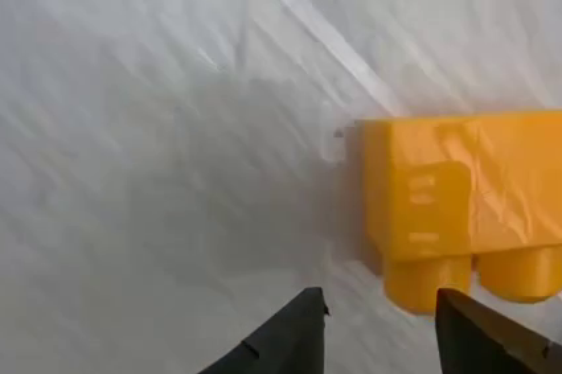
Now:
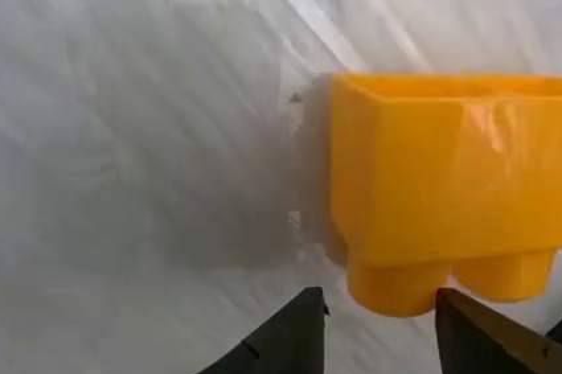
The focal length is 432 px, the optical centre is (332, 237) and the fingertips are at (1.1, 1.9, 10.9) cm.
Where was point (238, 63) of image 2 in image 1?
[294, 109]
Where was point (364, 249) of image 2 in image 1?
[389, 250]
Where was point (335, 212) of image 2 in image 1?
[369, 226]
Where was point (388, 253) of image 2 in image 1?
[405, 246]
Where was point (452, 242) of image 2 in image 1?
[464, 237]
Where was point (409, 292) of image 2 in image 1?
[431, 289]
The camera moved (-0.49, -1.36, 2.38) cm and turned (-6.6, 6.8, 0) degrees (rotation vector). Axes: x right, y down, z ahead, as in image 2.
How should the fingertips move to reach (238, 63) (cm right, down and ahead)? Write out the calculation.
In image 1: (294, 109)
Lens distortion: small
Corrected for the turn = (294, 109) rotated by (6.6, -6.8, 0) degrees = (239, 50)
Shift in y = 50 − 63 = -13 px
Pixels from centre = 50 − 237 = -187 px
Depth = (focal length × move down − pixels from centre × move ahead) / shift = (432 × (-1.36) − (-187) × 2.38) / (-13) = (-587.52 − (-445.06)) / (-13) = -142.46 / (-13) = 11.0 cm
Right of the camera = (x − centre x) × depth / focal length = (238 − 332) × 11.0 / 432 = -2.4 cm
Down from the camera = (y − centre y) × depth / focal length = (63 − 237) × 11.0 / 432 = -4.4 cm
From the fingertips = (right, down, depth) − fingertips = (-2.4, -4.4, 11.0) − (1.1, 1.9, 10.9) = (-3.5, -6.3, 0.1) cm
Would the fingertips close on that exact spot? no
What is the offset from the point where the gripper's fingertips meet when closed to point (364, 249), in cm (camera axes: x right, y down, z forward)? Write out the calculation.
In image 1: (389, 250)
Lens distortion: small
Corrected for the turn = (389, 250) rotated by (6.6, -6.8, 0) degrees = (337, 200)
Shift in y = 200 − 249 = -49 px
Pixels from centre = 200 − 237 = -37 px
Depth = (focal length × move down − pixels from centre × move ahead) / shift = (432 × (-1.36) − (-37) × 2.38) / (-49) = (-587.52 − (-88.06)) / (-49) = -499.46 / (-49) = 10.2 cm
Right of the camera = (x − centre x) × depth / focal length = (364 − 332) × 10.2 / 432 = 0.8 cm
Down from the camera = (y − centre y) × depth / focal length = (249 − 237) × 10.2 / 432 = 0.3 cm
From the fingertips = (right, down, depth) − fingertips = (0.8, 0.3, 10.2) − (1.1, 1.9, 10.9) = (-0.3, -1.6, -0.7) cm
Would the fingertips close on that exact spot? maybe
